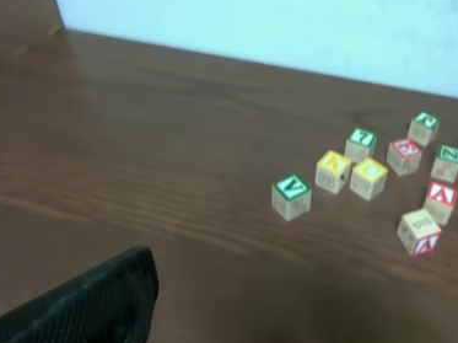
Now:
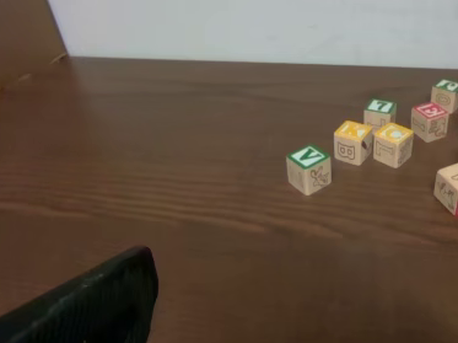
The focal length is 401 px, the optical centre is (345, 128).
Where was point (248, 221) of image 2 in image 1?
[234, 242]
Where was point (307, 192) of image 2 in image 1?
[288, 218]
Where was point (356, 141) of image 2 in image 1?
[336, 174]
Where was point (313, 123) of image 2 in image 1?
[300, 140]
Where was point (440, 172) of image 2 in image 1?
[404, 217]
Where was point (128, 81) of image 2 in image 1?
[124, 68]
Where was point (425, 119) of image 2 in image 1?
[400, 157]
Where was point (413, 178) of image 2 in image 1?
[381, 214]
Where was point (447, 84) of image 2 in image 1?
[426, 118]
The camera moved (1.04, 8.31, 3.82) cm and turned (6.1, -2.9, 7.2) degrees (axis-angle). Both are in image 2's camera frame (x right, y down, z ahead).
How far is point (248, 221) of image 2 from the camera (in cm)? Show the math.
Match in image 1: (234, 242)
Lens distortion: small
Corrected for the turn = (234, 242) rotated by (-6.1, 2.9, -7.2) degrees = (270, 300)
Disparity in y = 300 - 221 = 79 px
Pixels from centre = 300 - 128 = 172 px
Depth = (focal length * move down - pixels from centre * move ahead) / disparity = (401 * 8.31 - 172 * 3.82) / 79 = (3332.31 - 657.04) / 79 = 2675.27 / 79 = 33.9 cm
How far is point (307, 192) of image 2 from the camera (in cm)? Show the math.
Match in image 1: (288, 218)
Lens distortion: small
Corrected for the turn = (288, 218) rotated by (-6.1, 2.9, -7.2) degrees = (322, 269)
Disparity in y = 269 - 192 = 77 px
Pixels from centre = 269 - 128 = 141 px
Depth = (focal length * move down - pixels from centre * move ahead) / disparity = (401 * 8.31 - 141 * 3.82) / 77 = (3332.31 - 538.62) / 77 = 2793.69 / 77 = 36.3 cm
